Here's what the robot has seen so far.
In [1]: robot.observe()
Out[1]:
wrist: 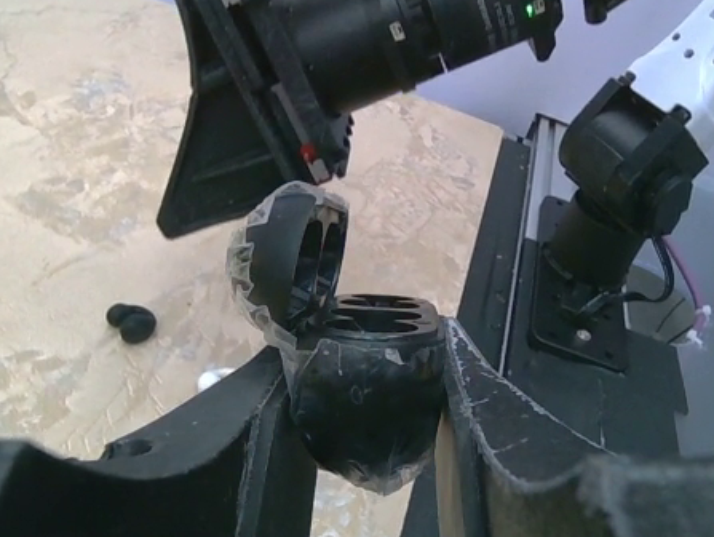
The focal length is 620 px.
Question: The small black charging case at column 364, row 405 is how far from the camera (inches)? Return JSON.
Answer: {"result_in": 3.6}

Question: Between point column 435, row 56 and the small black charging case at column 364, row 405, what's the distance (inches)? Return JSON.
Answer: {"result_in": 7.7}

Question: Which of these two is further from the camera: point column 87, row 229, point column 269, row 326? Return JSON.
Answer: {"result": "point column 87, row 229"}

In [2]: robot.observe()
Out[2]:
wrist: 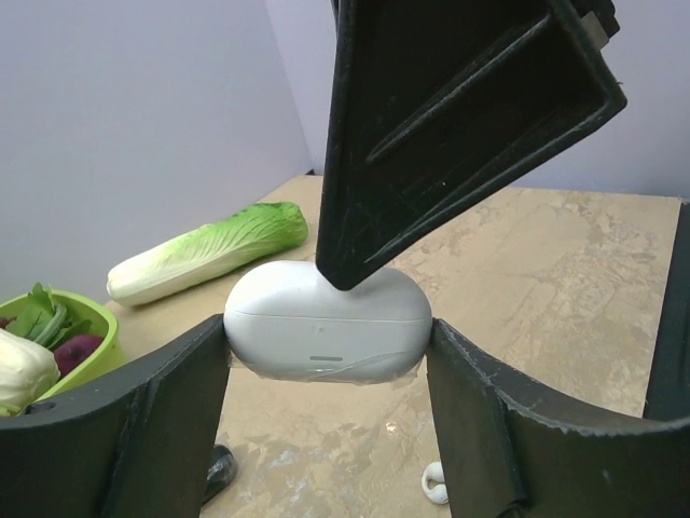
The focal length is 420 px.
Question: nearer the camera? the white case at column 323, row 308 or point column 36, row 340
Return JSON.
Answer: {"result": "white case at column 323, row 308"}

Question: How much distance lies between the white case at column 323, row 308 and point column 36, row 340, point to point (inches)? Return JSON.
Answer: {"result_in": 19.7}

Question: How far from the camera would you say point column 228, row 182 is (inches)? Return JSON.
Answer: {"result_in": 31.8}

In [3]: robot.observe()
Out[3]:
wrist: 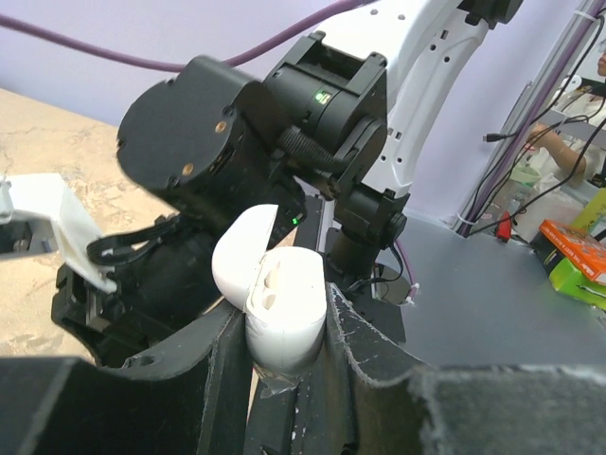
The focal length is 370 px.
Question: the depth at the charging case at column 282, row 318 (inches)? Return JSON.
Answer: {"result_in": 4.0}

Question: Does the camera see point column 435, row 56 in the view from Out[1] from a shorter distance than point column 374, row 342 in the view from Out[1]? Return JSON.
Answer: {"result": false}

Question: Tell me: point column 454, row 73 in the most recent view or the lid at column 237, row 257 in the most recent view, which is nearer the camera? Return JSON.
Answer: {"result": "lid at column 237, row 257 in the most recent view"}

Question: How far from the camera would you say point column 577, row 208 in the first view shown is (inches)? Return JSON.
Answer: {"result_in": 17.3}

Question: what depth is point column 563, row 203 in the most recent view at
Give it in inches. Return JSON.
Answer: {"result_in": 30.9}

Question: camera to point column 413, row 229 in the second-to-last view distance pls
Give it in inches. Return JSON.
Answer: {"result_in": 4.3}

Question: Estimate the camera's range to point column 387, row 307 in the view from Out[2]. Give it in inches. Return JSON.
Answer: {"result_in": 5.0}

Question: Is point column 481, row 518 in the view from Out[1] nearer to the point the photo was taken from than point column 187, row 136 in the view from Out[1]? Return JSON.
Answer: {"result": true}

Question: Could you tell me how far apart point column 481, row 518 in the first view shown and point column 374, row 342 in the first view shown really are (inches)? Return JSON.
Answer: {"result_in": 1.8}

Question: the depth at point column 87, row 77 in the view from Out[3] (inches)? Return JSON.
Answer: {"result_in": 28.2}

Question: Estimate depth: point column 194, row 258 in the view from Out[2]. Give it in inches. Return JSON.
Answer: {"result_in": 23.7}

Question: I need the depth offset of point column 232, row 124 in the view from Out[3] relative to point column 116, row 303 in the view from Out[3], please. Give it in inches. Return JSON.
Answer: {"result_in": -1.5}

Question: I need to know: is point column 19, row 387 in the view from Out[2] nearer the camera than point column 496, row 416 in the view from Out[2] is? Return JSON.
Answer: {"result": false}

